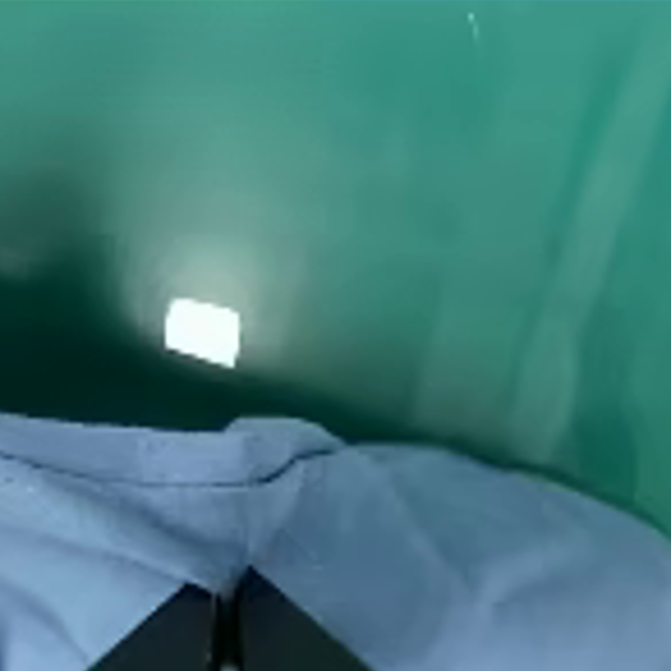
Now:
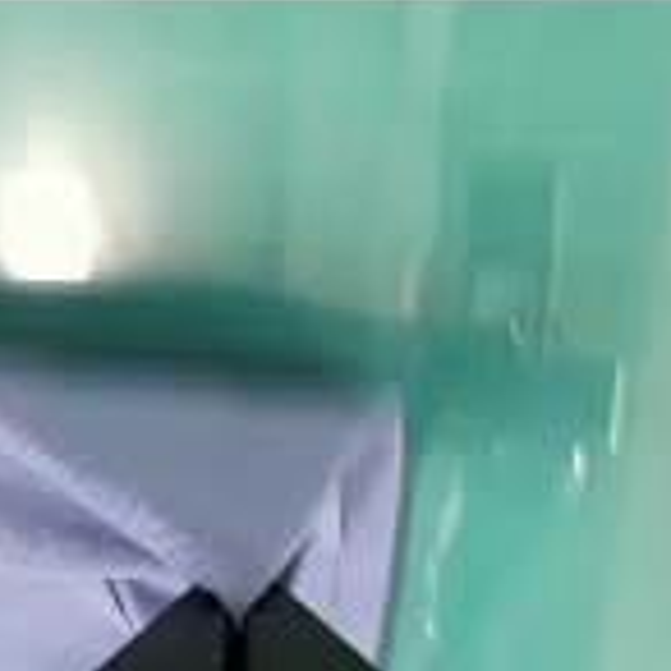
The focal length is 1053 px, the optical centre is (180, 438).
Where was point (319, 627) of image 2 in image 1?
on the gripper
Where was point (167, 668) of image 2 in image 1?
on the gripper
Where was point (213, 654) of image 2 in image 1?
on the gripper
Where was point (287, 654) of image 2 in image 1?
on the gripper
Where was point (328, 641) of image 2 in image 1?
on the gripper
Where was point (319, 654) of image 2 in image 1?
on the gripper
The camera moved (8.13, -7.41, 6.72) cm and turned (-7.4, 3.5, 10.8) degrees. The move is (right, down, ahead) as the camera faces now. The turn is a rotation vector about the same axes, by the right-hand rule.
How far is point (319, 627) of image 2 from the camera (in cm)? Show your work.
Same point in image 1: it moves with the camera, so can't triangulate
Depth by eye ~ 14.0 cm
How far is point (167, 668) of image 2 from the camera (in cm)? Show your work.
Same point in image 1: it moves with the camera, so can't triangulate
Depth by eye ~ 12.6 cm
